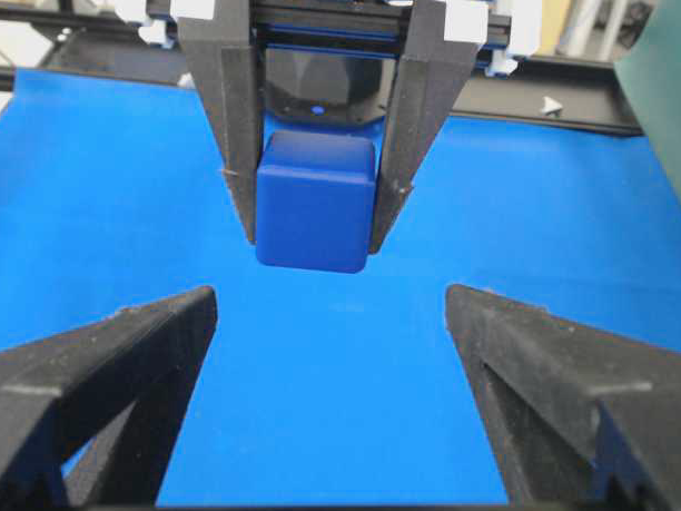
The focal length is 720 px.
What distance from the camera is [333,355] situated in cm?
52.0

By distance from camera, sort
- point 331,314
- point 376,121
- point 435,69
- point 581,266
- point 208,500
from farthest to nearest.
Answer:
point 376,121, point 581,266, point 331,314, point 208,500, point 435,69

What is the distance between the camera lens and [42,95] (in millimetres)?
709

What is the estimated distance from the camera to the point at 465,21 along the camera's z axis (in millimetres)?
210

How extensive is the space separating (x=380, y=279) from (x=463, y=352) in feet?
1.447

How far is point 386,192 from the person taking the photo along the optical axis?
229 millimetres

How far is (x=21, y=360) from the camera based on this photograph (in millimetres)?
100

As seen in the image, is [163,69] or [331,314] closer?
[331,314]

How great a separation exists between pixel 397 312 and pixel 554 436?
44.3 centimetres

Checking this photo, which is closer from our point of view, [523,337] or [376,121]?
[523,337]

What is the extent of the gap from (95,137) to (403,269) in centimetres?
31.4

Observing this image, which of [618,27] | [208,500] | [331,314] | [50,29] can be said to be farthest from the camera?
[618,27]

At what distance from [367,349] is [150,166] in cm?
27.2

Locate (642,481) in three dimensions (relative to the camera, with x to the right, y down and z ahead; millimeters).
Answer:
(33, 24, 77)

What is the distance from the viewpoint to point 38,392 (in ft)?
0.290

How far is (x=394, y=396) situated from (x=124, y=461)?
0.394 meters

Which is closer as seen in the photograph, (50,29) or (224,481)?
(224,481)

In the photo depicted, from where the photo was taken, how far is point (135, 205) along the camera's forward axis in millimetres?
610

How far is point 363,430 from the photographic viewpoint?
47.6cm

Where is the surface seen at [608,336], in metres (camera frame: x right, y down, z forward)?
(0.041, 0.012, 0.110)

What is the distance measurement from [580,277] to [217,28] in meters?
0.483

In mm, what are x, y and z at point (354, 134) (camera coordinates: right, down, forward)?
(14, -123, 737)

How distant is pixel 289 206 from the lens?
221 millimetres
